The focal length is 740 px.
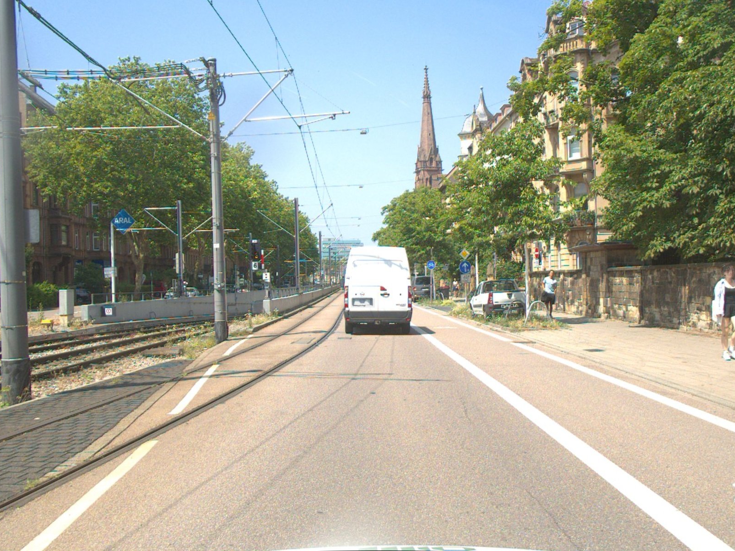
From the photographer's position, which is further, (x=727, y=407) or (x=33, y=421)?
(x=727, y=407)

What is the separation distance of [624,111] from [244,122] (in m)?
11.8

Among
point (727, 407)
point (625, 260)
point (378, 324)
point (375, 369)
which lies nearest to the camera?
point (727, 407)

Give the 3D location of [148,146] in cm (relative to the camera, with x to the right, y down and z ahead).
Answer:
(-1847, -1035, 6265)

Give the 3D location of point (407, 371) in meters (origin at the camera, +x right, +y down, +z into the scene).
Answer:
(0.70, 1.58, 12.89)

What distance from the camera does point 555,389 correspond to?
35.1 ft

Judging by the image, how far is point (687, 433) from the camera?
24.7 ft

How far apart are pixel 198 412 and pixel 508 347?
34.5 ft

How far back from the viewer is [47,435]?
7.46 m

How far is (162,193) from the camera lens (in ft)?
202

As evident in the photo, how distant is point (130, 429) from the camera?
25.8ft

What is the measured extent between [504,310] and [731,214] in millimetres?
11247

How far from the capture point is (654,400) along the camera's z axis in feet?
31.7

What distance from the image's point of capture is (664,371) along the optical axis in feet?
40.7

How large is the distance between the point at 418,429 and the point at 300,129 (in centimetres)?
1389

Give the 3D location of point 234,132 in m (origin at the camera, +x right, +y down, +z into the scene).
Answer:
(-3.73, -3.84, 20.83)

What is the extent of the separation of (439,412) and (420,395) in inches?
53.5

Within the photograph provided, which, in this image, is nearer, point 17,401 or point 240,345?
point 17,401

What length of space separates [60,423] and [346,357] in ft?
25.5

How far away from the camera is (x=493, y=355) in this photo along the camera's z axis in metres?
15.9

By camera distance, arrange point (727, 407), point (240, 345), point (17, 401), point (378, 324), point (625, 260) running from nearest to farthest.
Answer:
1. point (727, 407)
2. point (17, 401)
3. point (240, 345)
4. point (378, 324)
5. point (625, 260)

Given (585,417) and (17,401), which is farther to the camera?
(17,401)

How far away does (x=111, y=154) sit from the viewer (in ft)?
191
